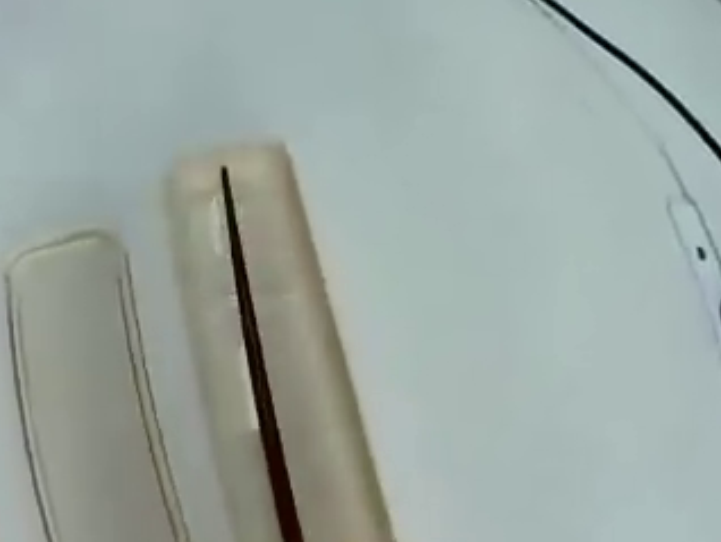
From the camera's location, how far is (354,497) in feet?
0.520

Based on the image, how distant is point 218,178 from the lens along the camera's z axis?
199 mm

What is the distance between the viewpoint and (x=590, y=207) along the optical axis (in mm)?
258

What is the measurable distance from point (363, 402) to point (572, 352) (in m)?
0.110

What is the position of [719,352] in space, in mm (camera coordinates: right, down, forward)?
(244, 43, 253)

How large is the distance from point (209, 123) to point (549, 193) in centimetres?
18.2

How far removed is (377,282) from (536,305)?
81 mm

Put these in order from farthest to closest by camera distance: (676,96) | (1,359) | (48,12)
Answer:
(676,96)
(48,12)
(1,359)

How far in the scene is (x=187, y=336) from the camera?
176 millimetres

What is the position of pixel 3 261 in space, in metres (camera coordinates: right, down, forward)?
(-0.154, -0.010, 0.167)

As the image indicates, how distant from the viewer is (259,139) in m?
0.219

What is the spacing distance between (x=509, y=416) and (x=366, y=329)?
0.074 meters

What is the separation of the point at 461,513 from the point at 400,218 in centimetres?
13.2

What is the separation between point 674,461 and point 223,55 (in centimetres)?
33.4

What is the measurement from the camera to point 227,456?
161mm

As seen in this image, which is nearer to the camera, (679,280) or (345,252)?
(345,252)

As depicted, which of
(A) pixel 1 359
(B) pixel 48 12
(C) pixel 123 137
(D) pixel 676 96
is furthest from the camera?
(D) pixel 676 96

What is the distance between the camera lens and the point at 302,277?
186 mm

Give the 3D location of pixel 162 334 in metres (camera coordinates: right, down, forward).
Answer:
(-0.076, 0.023, 0.173)

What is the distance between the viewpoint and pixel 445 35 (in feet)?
0.936

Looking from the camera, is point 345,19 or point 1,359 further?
point 345,19

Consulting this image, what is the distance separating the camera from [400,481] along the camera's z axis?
17.5cm

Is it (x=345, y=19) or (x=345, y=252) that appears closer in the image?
(x=345, y=252)
